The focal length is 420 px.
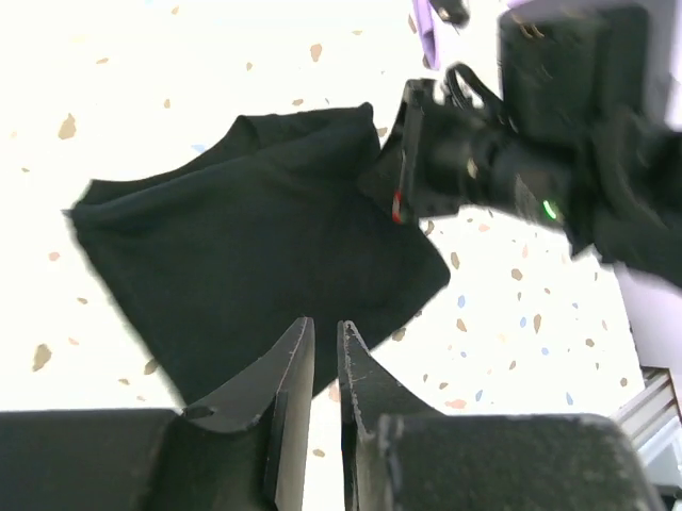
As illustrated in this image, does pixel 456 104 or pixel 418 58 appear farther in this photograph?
pixel 418 58

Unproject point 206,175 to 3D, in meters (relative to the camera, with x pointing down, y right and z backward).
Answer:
(-0.066, -0.111, -0.325)

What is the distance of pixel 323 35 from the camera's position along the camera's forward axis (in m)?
0.407

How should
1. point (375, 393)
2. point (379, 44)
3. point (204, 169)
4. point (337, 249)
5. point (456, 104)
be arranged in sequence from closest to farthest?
point (375, 393) < point (456, 104) < point (204, 169) < point (337, 249) < point (379, 44)

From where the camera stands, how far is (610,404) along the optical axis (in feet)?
1.833

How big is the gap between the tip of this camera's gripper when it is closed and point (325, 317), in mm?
223

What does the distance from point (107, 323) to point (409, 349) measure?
0.267m

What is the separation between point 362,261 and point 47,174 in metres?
0.251

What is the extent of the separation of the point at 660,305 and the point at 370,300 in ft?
1.602

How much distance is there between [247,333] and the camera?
1.102 feet

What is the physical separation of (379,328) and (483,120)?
208mm

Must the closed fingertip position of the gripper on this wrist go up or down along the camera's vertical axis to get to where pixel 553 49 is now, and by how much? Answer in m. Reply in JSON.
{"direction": "up", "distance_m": 0.114}

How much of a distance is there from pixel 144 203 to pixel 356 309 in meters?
0.197

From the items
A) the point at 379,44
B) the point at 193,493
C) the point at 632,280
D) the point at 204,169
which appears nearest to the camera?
the point at 193,493

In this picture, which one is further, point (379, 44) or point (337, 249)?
point (379, 44)

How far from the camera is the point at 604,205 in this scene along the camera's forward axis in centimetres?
19.6

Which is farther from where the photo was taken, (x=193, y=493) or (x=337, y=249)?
(x=337, y=249)

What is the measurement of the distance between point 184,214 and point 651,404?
0.679 m

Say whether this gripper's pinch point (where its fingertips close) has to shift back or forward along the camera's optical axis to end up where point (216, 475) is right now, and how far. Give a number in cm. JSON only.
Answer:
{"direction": "back", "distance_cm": 10.0}

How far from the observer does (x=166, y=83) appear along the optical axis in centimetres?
33.2

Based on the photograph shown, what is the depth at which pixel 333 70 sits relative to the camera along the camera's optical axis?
40.8 cm

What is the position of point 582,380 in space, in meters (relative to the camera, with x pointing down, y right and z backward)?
(0.159, 0.306, -0.536)

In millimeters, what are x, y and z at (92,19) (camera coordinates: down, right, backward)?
(-182, -194, -312)

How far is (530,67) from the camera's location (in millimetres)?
185

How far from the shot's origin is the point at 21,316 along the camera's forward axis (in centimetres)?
27.2

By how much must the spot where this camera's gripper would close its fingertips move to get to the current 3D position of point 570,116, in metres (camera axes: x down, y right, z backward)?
(-0.090, 0.111, -0.042)

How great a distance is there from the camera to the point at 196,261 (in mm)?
320
